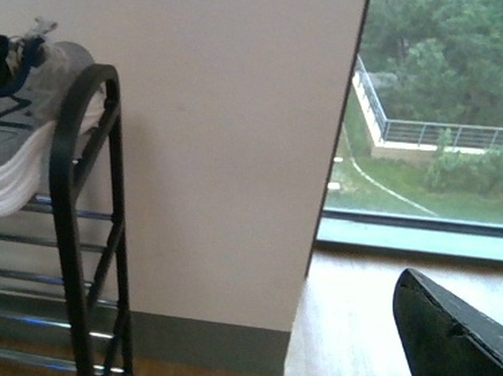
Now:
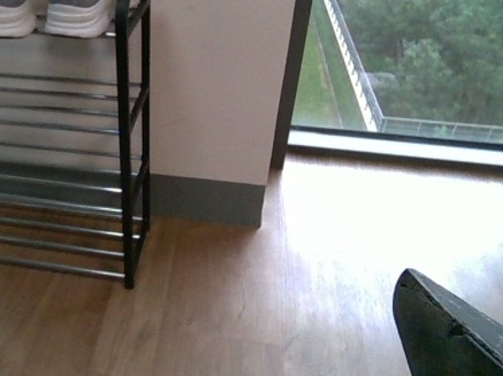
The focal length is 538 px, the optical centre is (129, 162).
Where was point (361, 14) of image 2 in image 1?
hidden
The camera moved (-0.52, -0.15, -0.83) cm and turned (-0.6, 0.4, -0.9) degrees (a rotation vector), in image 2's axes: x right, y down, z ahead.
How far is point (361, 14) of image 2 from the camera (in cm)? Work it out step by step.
Same point in image 1: hidden, so can't triangulate
Estimated depth ≈ 122.0 cm
